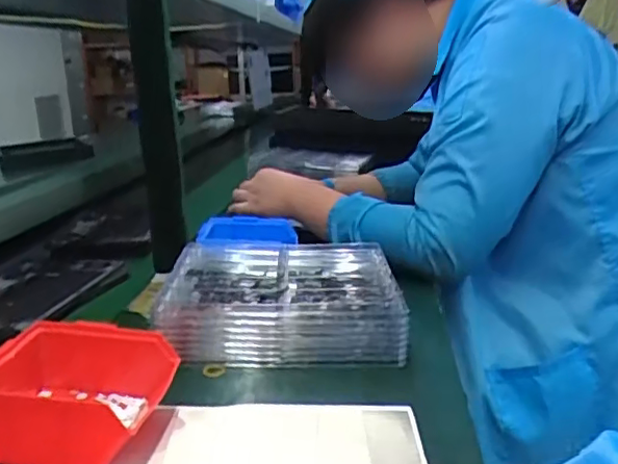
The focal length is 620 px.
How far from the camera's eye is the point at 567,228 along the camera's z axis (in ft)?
3.121

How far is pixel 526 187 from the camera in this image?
3.099 feet

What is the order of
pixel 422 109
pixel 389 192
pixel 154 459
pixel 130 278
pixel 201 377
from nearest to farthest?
pixel 154 459, pixel 201 377, pixel 130 278, pixel 389 192, pixel 422 109

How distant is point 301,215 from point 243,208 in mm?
110

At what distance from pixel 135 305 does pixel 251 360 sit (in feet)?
0.711

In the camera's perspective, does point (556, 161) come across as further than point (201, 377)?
Yes

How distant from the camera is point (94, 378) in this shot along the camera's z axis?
1.859ft

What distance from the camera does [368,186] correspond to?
4.384ft

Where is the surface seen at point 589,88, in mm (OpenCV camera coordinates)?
(431, -220, 955)

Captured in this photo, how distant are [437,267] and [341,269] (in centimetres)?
18.5

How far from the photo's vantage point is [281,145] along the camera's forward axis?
1.647 metres

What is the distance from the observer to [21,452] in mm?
456

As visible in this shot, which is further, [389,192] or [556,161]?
[389,192]

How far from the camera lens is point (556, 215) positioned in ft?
3.111

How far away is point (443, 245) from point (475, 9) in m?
0.603

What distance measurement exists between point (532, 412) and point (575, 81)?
20.14 inches

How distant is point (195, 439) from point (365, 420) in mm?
145

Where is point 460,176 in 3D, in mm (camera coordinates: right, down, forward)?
(221, -81, 909)

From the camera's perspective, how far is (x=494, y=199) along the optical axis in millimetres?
915

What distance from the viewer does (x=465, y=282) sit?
37.25 inches

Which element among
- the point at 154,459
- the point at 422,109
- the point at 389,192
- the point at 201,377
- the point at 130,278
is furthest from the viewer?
the point at 422,109

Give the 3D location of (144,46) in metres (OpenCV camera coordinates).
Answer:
(-0.201, -0.226, 0.758)

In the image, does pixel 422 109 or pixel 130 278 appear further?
pixel 422 109
